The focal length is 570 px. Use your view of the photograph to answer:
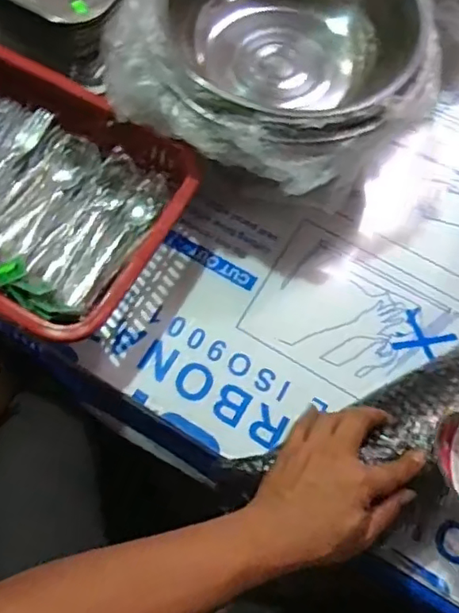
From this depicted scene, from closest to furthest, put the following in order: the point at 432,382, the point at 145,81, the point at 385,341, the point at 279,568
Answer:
the point at 279,568 < the point at 432,382 < the point at 145,81 < the point at 385,341

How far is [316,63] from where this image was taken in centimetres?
63.9

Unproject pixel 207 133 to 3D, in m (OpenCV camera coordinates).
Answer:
(-0.023, -0.163, 0.540)

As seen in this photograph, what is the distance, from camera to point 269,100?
66.1cm

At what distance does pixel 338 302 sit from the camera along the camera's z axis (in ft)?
2.08

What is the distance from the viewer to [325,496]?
1.359 ft

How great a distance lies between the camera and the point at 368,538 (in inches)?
16.71

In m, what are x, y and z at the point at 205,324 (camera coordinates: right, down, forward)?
(-0.028, 0.019, 0.618)

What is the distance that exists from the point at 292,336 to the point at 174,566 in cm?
30.4

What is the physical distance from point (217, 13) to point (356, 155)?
8.50 inches

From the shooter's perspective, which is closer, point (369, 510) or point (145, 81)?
point (369, 510)

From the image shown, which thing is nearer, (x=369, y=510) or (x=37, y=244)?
(x=369, y=510)

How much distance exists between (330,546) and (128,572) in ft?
0.46

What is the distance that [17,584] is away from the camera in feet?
1.07

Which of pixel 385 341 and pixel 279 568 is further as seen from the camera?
pixel 385 341

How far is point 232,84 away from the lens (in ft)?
2.11

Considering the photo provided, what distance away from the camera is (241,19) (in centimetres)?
61.3

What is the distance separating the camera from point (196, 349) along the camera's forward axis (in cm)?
60.7

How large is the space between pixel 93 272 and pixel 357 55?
36.1cm

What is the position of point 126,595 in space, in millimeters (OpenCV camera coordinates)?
(-64, 176, 346)

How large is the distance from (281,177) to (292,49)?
0.584 feet

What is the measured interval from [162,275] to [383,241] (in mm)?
252

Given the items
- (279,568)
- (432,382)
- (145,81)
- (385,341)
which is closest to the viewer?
(279,568)
